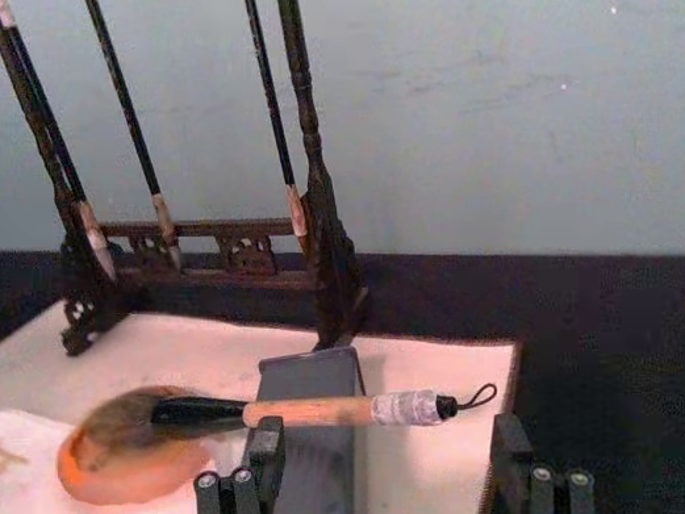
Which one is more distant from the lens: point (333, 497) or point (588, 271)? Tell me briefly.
That's point (588, 271).
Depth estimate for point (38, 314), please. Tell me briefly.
It's roughly 59.1 centimeters from the lens.
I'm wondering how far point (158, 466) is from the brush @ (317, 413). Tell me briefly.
That's roughly 13.8 centimeters.
